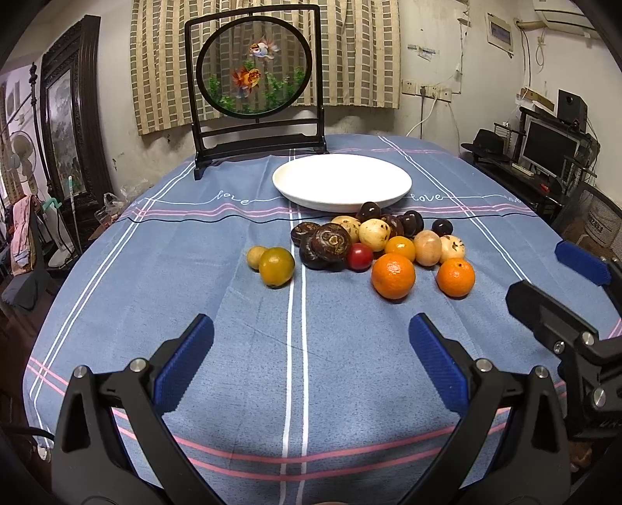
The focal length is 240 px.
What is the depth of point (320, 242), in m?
0.253
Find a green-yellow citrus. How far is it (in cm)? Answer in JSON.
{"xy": [277, 267], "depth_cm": 24.3}
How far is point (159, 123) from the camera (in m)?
0.968
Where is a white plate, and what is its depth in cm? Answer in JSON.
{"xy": [342, 181], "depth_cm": 45.9}
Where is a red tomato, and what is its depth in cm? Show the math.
Position in the image: (359, 257)
Endpoints: (355, 271), (364, 245)
Size in the image = √((364 − 355)² + (271 − 245)²) = 28 px
True size ≈ 3.1 cm
Distance from the camera = focal length × true size ÷ size in the image = 240 × 3.1 ÷ 28 = 26.6 cm
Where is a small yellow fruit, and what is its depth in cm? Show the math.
Position in the image: (255, 257)
Endpoints: (250, 267), (259, 245)
Size in the image = √((259 − 250)² + (267 − 245)²) = 24 px
True size ≈ 2.7 cm
Distance from the camera = focal length × true size ÷ size in the image = 240 × 2.7 ÷ 24 = 27.0 cm
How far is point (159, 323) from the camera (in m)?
0.206
